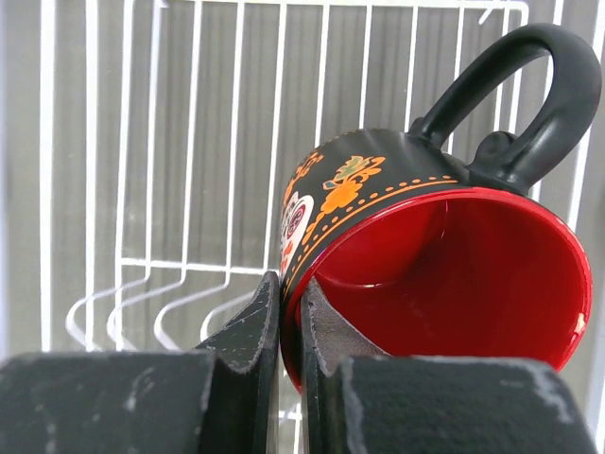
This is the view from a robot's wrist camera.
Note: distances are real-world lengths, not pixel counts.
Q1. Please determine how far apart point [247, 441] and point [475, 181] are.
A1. 3.7in

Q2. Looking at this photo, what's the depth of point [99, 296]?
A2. 11.8in

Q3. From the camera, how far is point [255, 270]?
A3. 11.5in

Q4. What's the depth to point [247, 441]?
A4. 2.0in

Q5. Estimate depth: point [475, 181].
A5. 4.3in

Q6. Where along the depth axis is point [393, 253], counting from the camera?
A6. 7.6in

